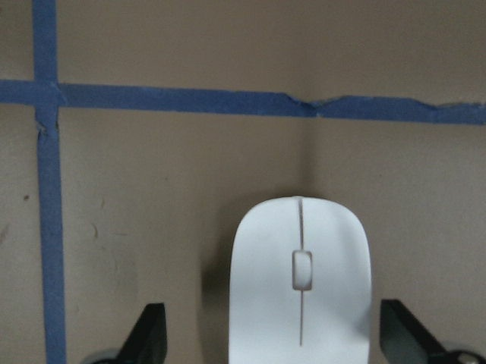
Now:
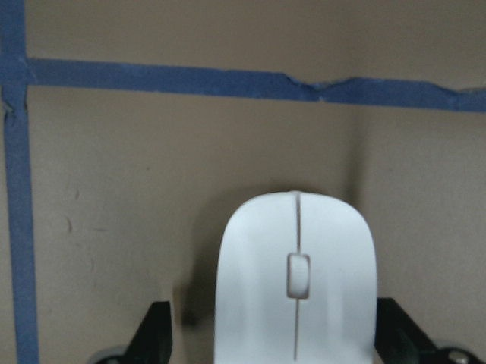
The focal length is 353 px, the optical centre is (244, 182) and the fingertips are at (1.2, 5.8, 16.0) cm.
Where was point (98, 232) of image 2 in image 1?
[121, 236]
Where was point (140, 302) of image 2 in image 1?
[159, 299]
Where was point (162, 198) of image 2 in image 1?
[179, 204]
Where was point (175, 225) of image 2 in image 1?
[191, 228]
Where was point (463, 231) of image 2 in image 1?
[447, 229]
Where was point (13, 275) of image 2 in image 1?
[43, 277]
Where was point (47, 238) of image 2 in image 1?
[75, 243]
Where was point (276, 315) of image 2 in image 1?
[283, 305]
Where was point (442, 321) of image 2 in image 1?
[431, 311]
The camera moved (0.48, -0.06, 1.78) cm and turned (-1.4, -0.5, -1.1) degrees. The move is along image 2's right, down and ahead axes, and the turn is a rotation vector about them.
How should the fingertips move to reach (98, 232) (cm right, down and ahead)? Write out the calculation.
In image 1: (121, 236)
Lens distortion: small
Without the rotation = (121, 236) rotated by (1.4, 0.5, 1.1) degrees = (124, 225)
Shift in x = 124 − 98 = 26 px
Pixels from centre = 124 − 244 = -120 px
Depth = (focal length × move right − pixels from centre × move ahead) / shift = (353 × 0.48 − (-120) × 1.78) / 26 = (169.44 − (-213.6)) / 26 = 383.04 / 26 = 14.7 cm
Right of the camera = (x − centre x) × depth / focal length = (98 − 244) × 14.7 / 353 = -6.1 cm
Down from the camera = (y − centre y) × depth / focal length = (232 − 182) × 14.7 / 353 = 2.1 cm
Offset = (right, down, depth) − fingertips = (-6.1, 2.1, 14.7) − (1.2, 5.8, 16.0) = (-7.3, -3.7, -1.3) cm
Would the fingertips close on that exact spot? no
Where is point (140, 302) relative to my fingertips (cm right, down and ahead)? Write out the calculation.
In image 1: (159, 299)
Lens distortion: small
Without the rotation = (159, 299) rotated by (1.4, 0.5, 1.1) degrees = (161, 288)
Shift in x = 161 − 140 = 21 px
Pixels from centre = 161 − 244 = -83 px
Depth = (focal length × move right − pixels from centre × move ahead) / shift = (353 × 0.48 − (-83) × 1.78) / 21 = (169.44 − (-147.74)) / 21 = 317.18 / 21 = 15.1 cm
Right of the camera = (x − centre x) × depth / focal length = (140 − 244) × 15.1 / 353 = -4.4 cm
Down from the camera = (y − centre y) × depth / focal length = (302 − 182) × 15.1 / 353 = 5.1 cm
Offset = (right, down, depth) − fingertips = (-4.4, 5.1, 15.1) − (1.2, 5.8, 16.0) = (-5.6, -0.7, -0.9) cm
Would the fingertips close on that exact spot? no
